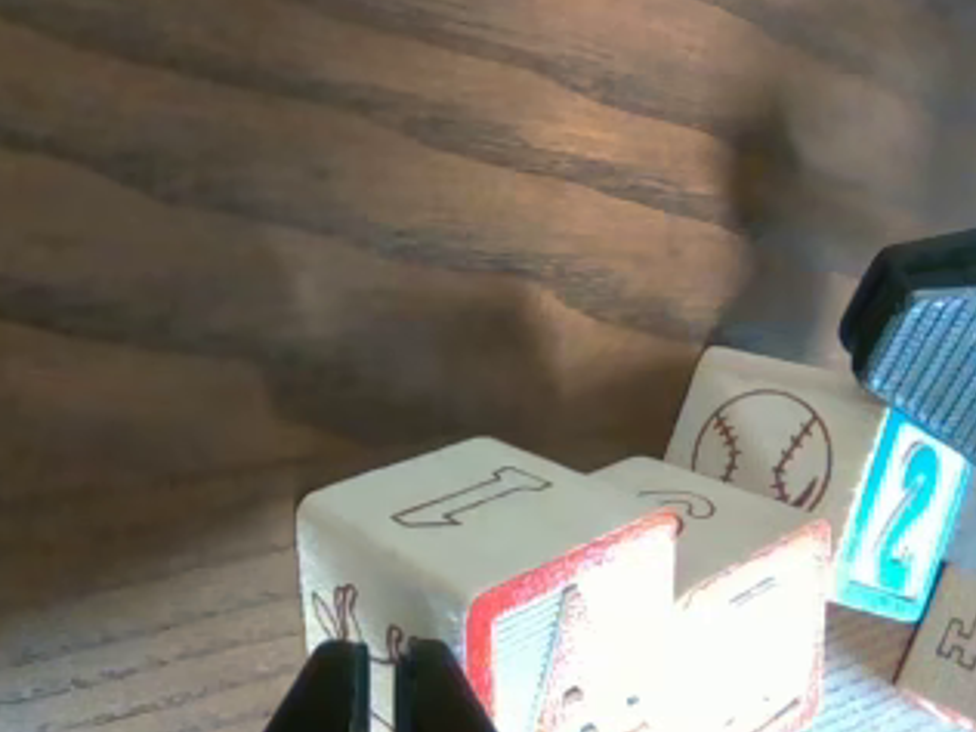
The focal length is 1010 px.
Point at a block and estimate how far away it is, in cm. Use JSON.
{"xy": [789, 437], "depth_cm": 13.8}
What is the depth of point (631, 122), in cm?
13.6
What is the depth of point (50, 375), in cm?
9.5
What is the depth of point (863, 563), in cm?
13.2
